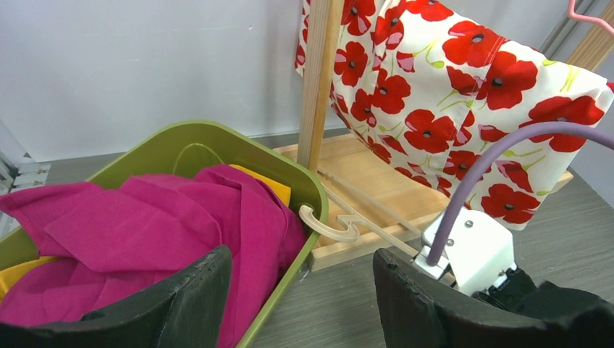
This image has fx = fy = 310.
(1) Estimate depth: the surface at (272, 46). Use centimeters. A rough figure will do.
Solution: 54
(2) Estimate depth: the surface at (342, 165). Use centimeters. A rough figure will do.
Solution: 61
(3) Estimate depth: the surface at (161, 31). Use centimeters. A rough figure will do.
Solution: 49
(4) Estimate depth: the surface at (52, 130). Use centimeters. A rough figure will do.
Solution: 57
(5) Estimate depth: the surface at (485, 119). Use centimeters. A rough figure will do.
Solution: 33
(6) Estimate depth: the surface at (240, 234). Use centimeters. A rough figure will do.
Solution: 32
